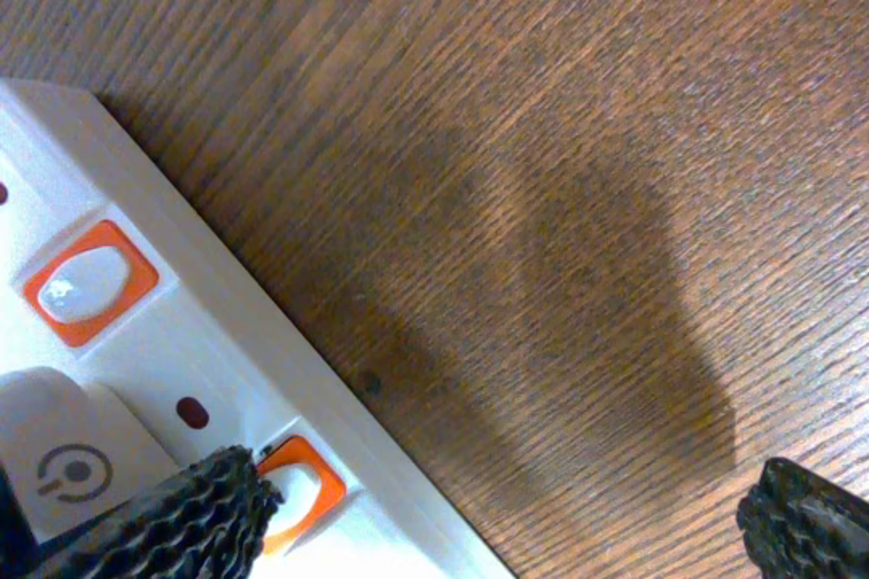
Operator: In the direction the fingers point, how far is the white power strip at (201, 343) ahead of the jaws?
Robot: 1.1 centimetres
Operator: Up or down, in the image from the gripper's camera, to point the fingers at the white power strip at (201, 343)?
Robot: up
Operator: Compute the lateral displacement of the white power strip at (201, 343) from the center of the fingertips.
Robot: left by 5.7 centimetres
